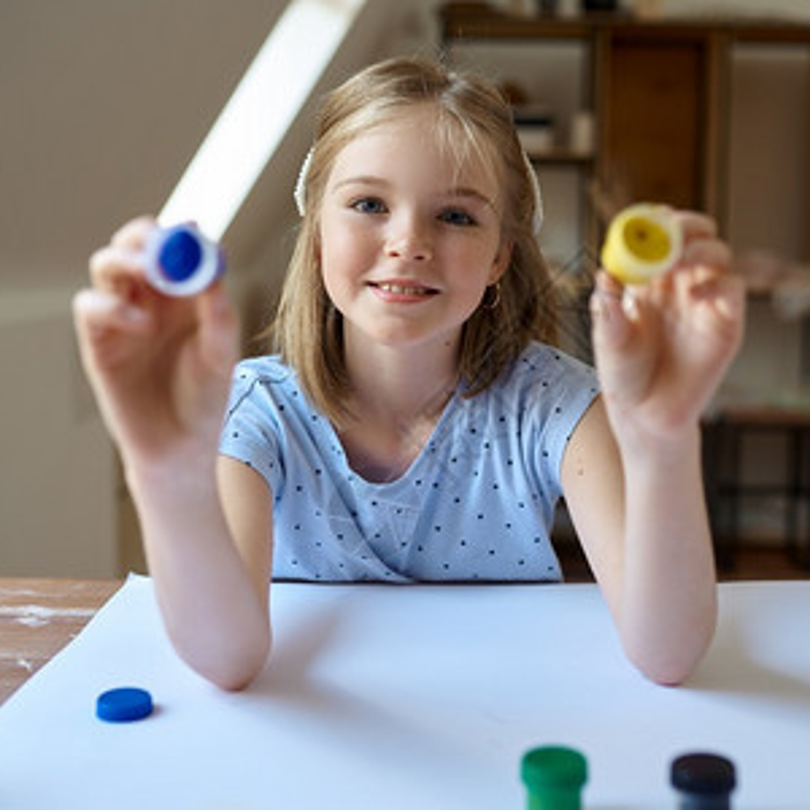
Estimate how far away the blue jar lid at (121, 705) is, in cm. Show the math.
Edges: (94, 707), (154, 703)
True span ≈ 4.6 cm
Span in pixels = √((154 − 94)² + (707 − 703)²) = 60 px
Focal length ≈ 1210 px
Depth = focal length × true span / span in pixels = 1210 × 4.6 / 60 = 92.8 cm
